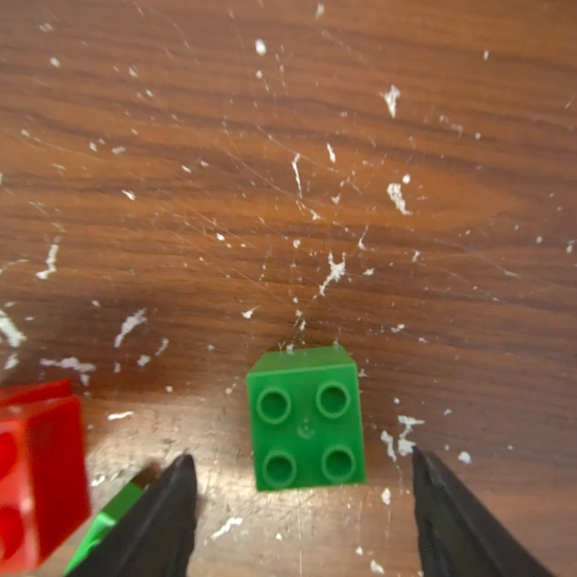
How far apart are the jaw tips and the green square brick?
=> 0.8 inches
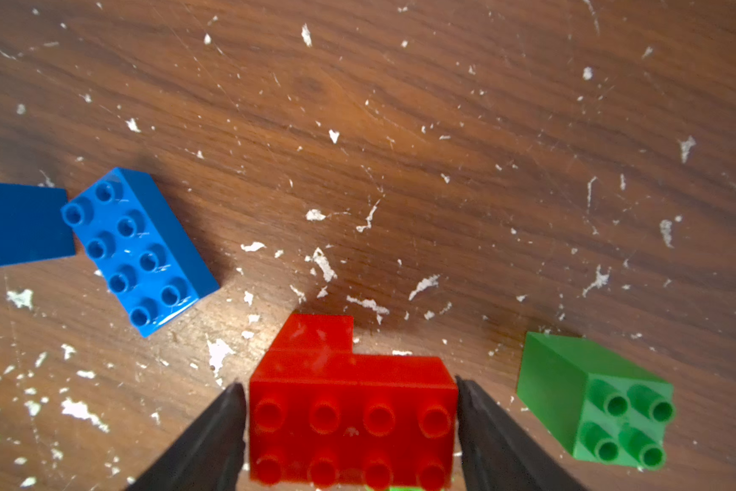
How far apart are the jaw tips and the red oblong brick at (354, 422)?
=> 0.5 inches
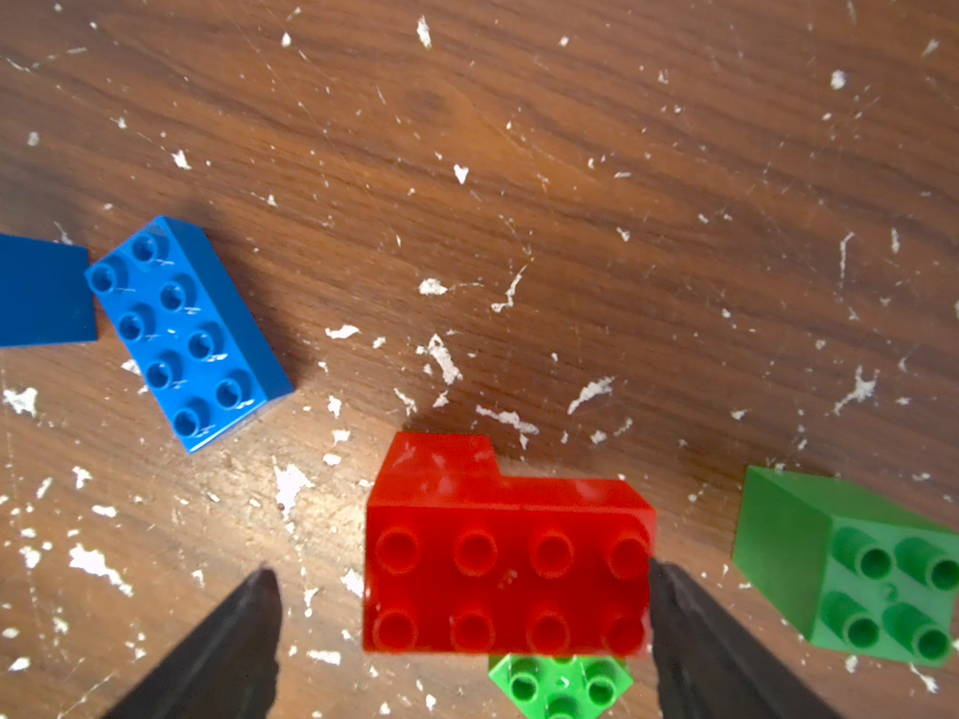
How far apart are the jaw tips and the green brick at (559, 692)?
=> 2.8 inches
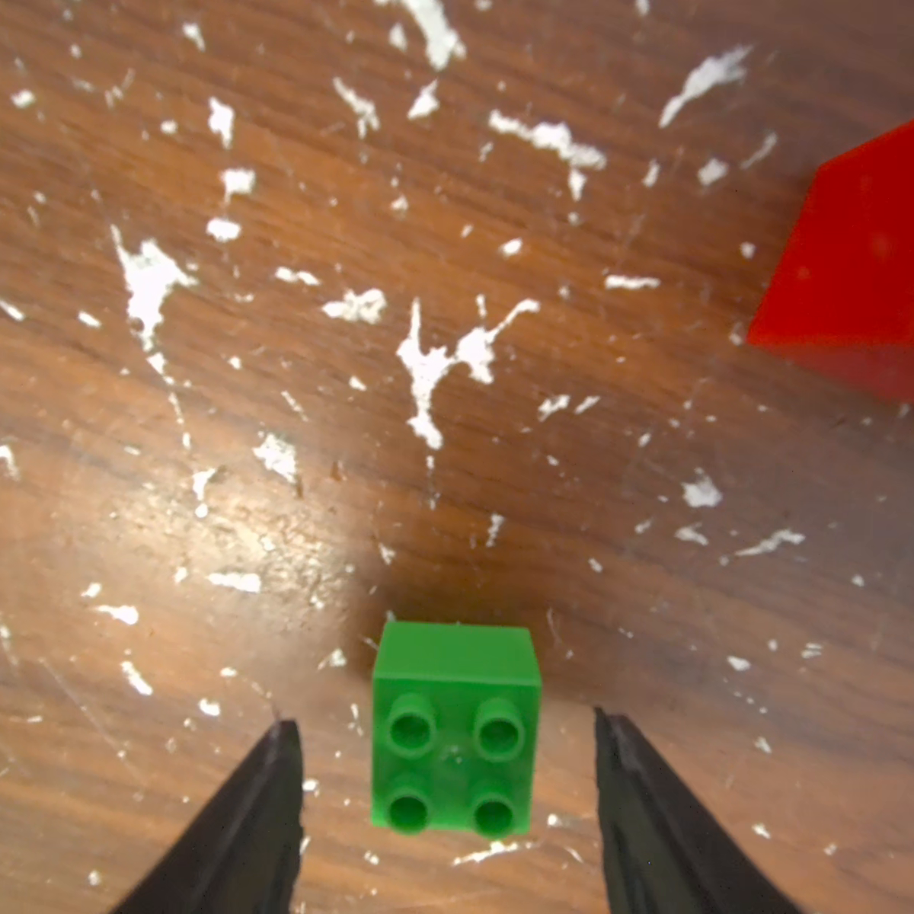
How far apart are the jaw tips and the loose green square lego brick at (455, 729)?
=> 0.2 inches
